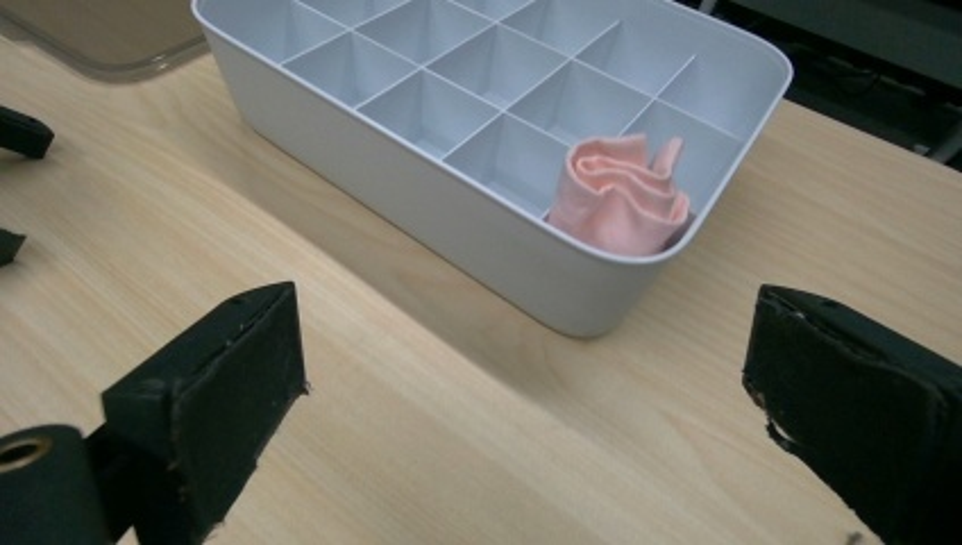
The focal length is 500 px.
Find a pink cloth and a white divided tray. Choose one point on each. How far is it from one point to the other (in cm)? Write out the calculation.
Pink cloth: at (620, 210), depth: about 21.9 cm
White divided tray: at (432, 98), depth: about 31.3 cm
Offset in the image plane: about 12.4 cm
Depth offset = 31.3 - 21.9 = 9.4 cm
Total distance = sqrt(offset in the image plane^2 + depth offset^2) = sqrt(12.4^2 + 9.4^2) = 15.6 cm
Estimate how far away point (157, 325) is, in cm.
24.6
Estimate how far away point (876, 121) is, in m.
1.644
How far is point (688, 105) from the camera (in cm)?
37.3
